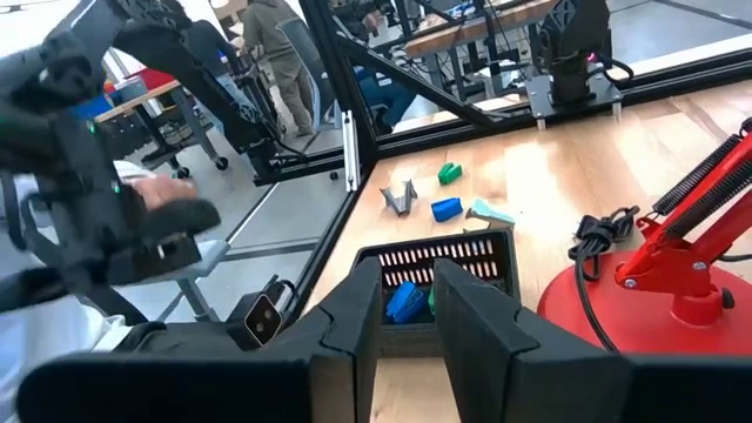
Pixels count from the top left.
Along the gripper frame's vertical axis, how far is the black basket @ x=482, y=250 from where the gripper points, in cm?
down by 10.7 centimetres
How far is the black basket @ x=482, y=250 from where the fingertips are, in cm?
about 26.9 centimetres
